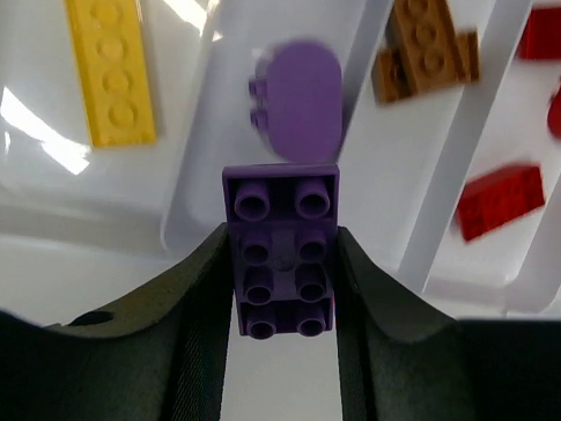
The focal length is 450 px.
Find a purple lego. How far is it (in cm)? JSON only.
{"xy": [280, 205], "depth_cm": 13.0}
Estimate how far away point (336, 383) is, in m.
0.323
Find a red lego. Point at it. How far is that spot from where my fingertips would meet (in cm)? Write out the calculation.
Where the fingertips would meet: pixel (285, 232), depth ≈ 14.9 cm
Red lego: pixel (502, 196), depth ≈ 28.8 cm
Ahead = object depth − fingertip depth = 28.8 − 14.9 = 13.9 cm
Right of the fingertips ≈ 13.3 cm
Down from the fingertips ≈ -0.7 cm
Straight-line distance = √(ahead² + right² + down²) = √(13.9² + 13.3² + (-0.7)²) = 19.3 cm
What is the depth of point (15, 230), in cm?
23.7
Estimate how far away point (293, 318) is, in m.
0.149
